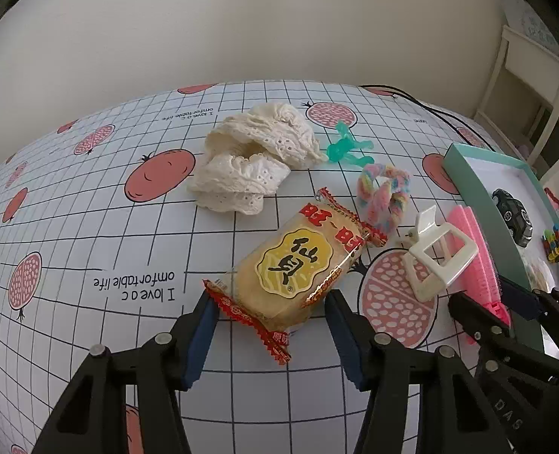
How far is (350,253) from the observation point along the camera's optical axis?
4.61 inches

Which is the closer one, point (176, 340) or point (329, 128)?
point (176, 340)

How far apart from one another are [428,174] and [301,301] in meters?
0.194

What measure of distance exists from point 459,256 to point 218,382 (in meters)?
0.157

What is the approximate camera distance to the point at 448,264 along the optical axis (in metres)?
0.109

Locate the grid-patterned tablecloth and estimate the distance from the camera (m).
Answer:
(83, 240), 0.143 m

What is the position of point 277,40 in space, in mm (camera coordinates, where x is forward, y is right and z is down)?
(315, 0, -333)

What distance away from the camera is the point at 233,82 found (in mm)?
303

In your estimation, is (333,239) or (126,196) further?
(126,196)

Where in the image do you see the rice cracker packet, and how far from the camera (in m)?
[294, 267], 0.109 m

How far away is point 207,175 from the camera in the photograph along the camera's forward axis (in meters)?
0.145

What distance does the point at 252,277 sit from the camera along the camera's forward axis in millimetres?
105

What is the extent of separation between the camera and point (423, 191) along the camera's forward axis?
7.21 inches

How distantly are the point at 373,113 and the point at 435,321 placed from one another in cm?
25.6

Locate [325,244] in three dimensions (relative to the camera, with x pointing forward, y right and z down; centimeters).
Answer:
(11.8, 2.4, 0.9)

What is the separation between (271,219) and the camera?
0.159 m

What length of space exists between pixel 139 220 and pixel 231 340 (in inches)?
4.50

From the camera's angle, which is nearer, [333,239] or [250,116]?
[333,239]

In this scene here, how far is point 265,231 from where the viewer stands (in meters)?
0.153
